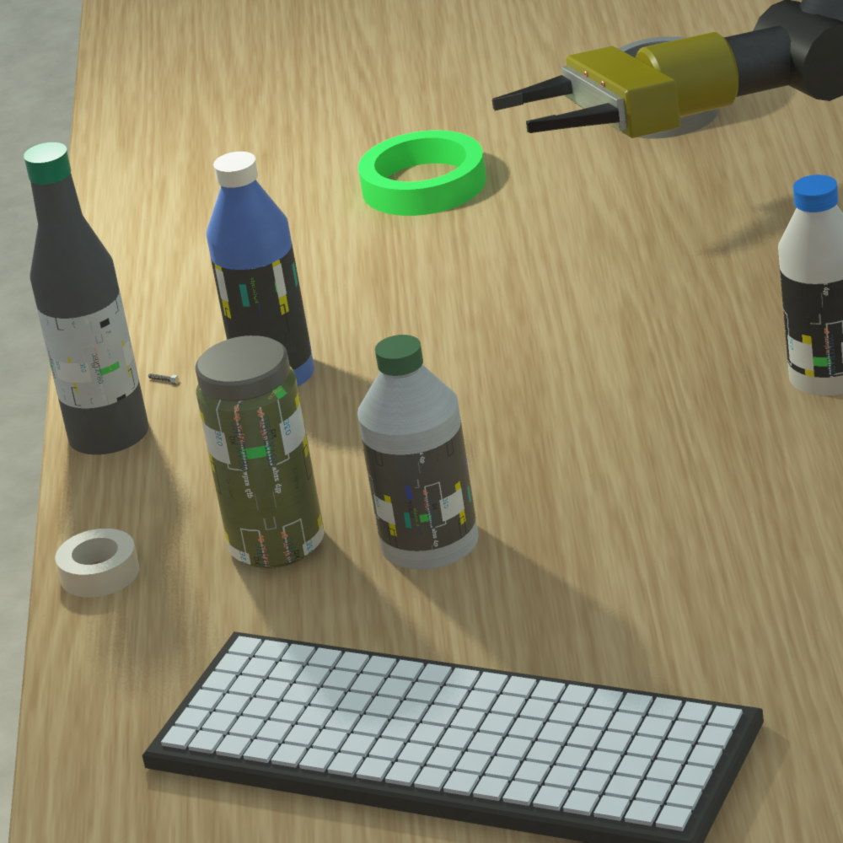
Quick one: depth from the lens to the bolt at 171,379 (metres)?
2.26 m.
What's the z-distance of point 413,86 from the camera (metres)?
2.64 m.
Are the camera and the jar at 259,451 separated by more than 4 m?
Nope.
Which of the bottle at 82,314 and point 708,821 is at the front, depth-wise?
Point 708,821.
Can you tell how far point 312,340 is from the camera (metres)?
2.29 m.
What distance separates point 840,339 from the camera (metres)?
2.10 m.
